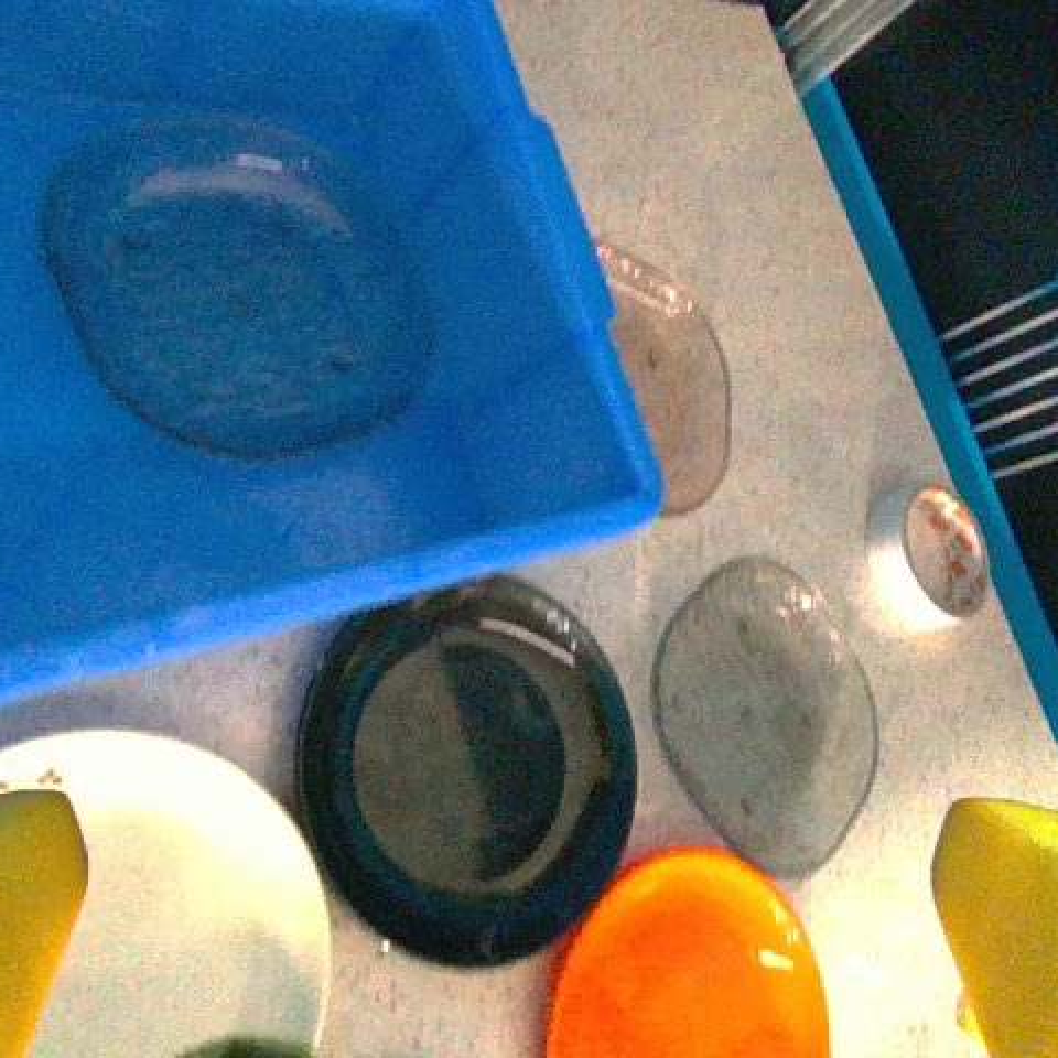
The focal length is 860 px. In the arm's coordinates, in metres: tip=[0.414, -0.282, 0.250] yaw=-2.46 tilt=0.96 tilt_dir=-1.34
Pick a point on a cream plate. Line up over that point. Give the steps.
Cream plate: at (201, 937)
Where the gripper would land: (133, 842)
Gap right in the image ≈ 0.027 m
Gap up in the image ≈ -0.029 m
Image right, in the arm's axes = (cos(yaw), sin(yaw)) = (cos(-2.46), sin(-2.46)) = (-0.777, -0.630)
Image up, in the arm's axes = (-sin(yaw), cos(yaw)) = (0.630, -0.777)
Move = gap right * image right + gap up * image up = 0.027 * (-0.777, -0.630) + (-0.029) * (0.630, -0.777) = (-0.039, 0.006) m
New position = tip + move = (0.414, -0.282) + (-0.039, 0.006) = (0.375, -0.276) m
Distance to move = sqrt((-0.039)^2 + 0.006^2) = 0.039 m
Lined up before moving (within 0.02 m)? 0.039 >= 0.02, so no
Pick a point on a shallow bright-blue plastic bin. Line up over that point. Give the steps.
Shallow bright-blue plastic bin: at (1, 538)
Where the gripper would land: (133, 842)
Gap right in the image ≈ -0.055 m
Gap up in the image ≈ 0.094 m
Image right, in the arm's axes = (cos(yaw), sin(yaw)) = (cos(-2.46), sin(-2.46)) = (-0.777, -0.630)
Image up, in the arm's axes = (-sin(yaw), cos(yaw)) = (0.630, -0.777)
Move = gap right * image right + gap up * image up = -0.055 * (-0.777, -0.630) + 0.094 * (0.630, -0.777) = (0.102, -0.038) m
New position = tip + move = (0.414, -0.282) + (0.102, -0.038) = (0.516, -0.320) m
Distance to move = sqrt(0.102^2 + (-0.038)^2) = 0.109 m
Lined up before moving (within 0.02 m)? 0.109 >= 0.02, so no
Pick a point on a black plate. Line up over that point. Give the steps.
Black plate: at (466, 743)
Where the gripper would land: (133, 842)
Gap right in the image ≈ 0.121 m
Gap up in the image ≈ 0.040 m
Image right, in the arm's axes = (cos(yaw), sin(yaw)) = (cos(-2.46), sin(-2.46)) = (-0.777, -0.630)
Image up, in the arm's axes = (-sin(yaw), cos(yaw)) = (0.630, -0.777)
Move = gap right * image right + gap up * image up = 0.121 * (-0.777, -0.630) + 0.040 * (0.630, -0.777) = (-0.069, -0.107) m
New position = tip + move = (0.414, -0.282) + (-0.069, -0.107) = (0.345, -0.389) m
Distance to move = sqrt((-0.069)^2 + (-0.107)^2) = 0.127 m
Lined up before moving (within 0.02 m)? 0.127 >= 0.02, so no
